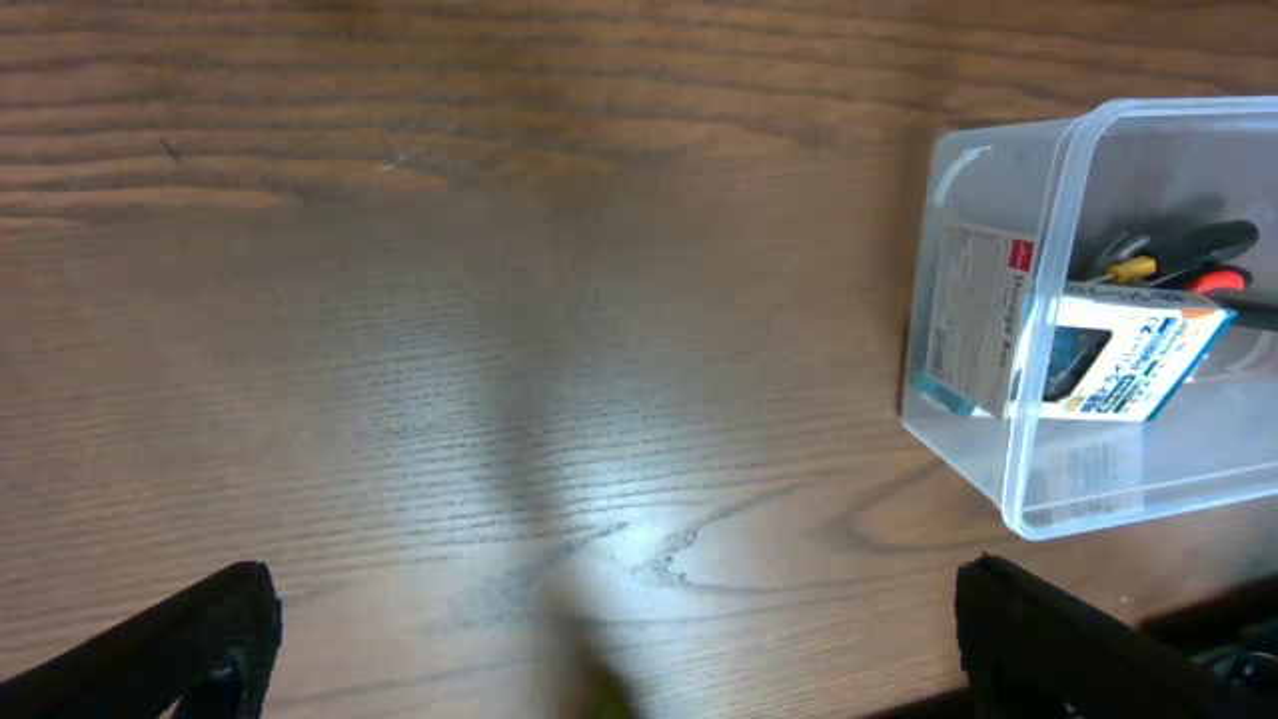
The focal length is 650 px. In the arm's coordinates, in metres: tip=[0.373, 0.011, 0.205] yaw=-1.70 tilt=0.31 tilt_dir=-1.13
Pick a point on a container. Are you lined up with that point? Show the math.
Container: pixel (1155, 166)
Spot straight below the gripper: (516, 301)
Error right in the image ≈ 0.354 m
Error up in the image ≈ 0.065 m
Image right, in the arm's axes = (cos(yaw), sin(yaw)) = (cos(-1.70), sin(-1.70)) = (-0.129, -0.992)
Image up, in the arm's axes = (-sin(yaw), cos(yaw)) = (0.992, -0.129)
Move = error right * image right + error up * image up = 0.354 * (-0.129, -0.992) + 0.065 * (0.992, -0.129) = (0.019, -0.360) m
New position = tip + move = (0.373, 0.011) + (0.019, -0.360) = (0.392, -0.349) m
Distance to move = sqrt(0.019^2 + (-0.360)^2) = 0.361 m
Lined up (within 0.02 m)? 0.361 >= 0.02, so no
